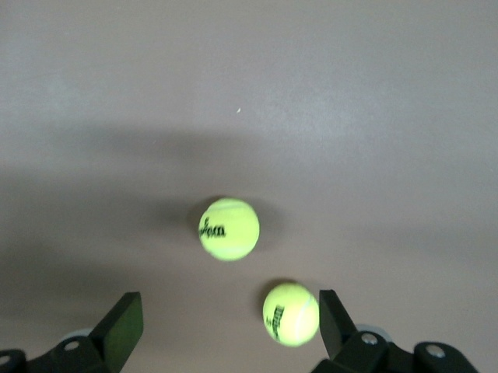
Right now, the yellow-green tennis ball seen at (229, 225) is 15.1 centimeters from the gripper tips.
